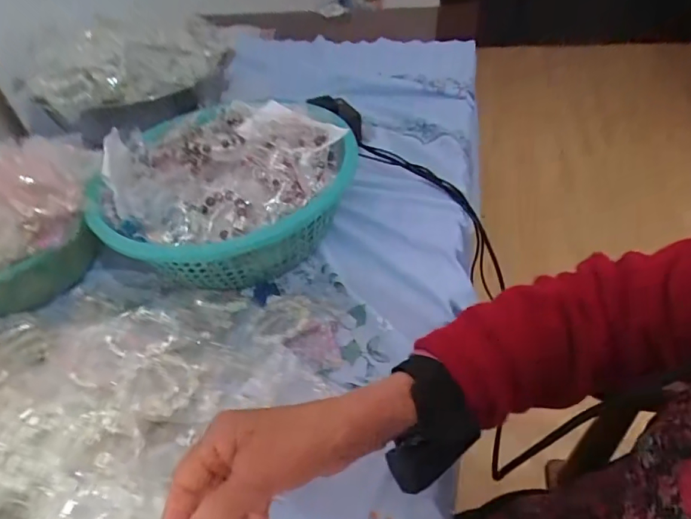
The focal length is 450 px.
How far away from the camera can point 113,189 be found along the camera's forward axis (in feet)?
1.550

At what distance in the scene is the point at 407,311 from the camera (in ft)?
1.497

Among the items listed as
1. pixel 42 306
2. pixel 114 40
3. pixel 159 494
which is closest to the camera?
pixel 159 494

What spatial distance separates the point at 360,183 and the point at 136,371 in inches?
14.31

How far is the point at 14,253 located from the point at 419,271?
41.1 centimetres

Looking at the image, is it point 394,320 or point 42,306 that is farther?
point 42,306

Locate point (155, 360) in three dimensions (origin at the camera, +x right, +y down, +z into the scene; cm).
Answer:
(-16.8, 8.9, 40.1)

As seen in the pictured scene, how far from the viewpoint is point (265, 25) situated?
1133 mm

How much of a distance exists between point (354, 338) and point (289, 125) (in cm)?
26.7

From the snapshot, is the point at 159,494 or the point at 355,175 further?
the point at 355,175

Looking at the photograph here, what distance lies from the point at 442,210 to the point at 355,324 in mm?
201

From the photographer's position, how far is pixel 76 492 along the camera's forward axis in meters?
0.305

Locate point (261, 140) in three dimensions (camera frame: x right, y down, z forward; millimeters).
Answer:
(-96, -137, 521)

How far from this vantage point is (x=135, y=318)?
17.05 inches

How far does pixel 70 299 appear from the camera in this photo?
1.656 feet

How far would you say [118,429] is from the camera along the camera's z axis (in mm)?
348

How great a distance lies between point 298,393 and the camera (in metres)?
0.398

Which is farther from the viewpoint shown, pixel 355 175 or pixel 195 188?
pixel 355 175

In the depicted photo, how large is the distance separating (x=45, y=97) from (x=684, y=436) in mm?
786

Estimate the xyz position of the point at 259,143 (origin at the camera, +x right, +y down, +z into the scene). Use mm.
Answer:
(-99, -133, 521)

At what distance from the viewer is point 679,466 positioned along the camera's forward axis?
21.9 centimetres

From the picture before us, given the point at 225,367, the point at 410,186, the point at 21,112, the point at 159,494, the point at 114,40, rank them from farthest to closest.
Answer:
the point at 21,112
the point at 114,40
the point at 410,186
the point at 225,367
the point at 159,494

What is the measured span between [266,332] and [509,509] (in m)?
0.330
